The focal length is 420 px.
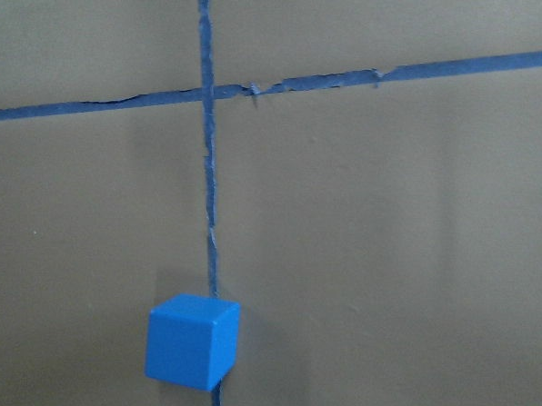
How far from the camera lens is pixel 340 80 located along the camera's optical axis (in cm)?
29.8

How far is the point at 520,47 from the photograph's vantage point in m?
0.270

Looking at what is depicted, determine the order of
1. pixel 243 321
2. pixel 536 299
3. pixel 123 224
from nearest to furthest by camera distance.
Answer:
pixel 536 299 < pixel 243 321 < pixel 123 224

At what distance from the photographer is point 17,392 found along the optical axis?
381mm

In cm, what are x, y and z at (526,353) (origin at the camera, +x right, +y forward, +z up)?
(16.9, 27.7, -9.9)

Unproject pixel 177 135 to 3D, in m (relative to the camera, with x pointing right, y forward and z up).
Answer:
(-0.073, 0.331, 0.053)

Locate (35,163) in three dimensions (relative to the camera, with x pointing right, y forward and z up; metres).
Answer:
(-0.206, 0.365, 0.035)

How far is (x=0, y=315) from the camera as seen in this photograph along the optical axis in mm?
382

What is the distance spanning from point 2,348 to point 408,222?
0.374 metres

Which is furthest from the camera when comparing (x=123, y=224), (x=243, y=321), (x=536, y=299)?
(x=123, y=224)

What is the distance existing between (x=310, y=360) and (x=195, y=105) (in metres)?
0.212

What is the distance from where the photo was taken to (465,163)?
0.922 ft

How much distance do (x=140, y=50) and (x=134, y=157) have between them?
3.37 inches

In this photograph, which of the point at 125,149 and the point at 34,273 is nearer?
the point at 125,149

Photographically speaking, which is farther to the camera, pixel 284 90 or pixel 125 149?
pixel 125 149

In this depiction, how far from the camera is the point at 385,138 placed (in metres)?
0.293

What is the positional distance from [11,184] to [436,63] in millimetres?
362

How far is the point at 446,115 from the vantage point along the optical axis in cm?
28.2

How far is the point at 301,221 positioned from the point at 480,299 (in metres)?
0.131

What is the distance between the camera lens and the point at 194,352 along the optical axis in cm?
28.1

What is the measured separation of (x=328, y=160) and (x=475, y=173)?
0.319ft

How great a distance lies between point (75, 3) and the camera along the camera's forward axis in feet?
1.142
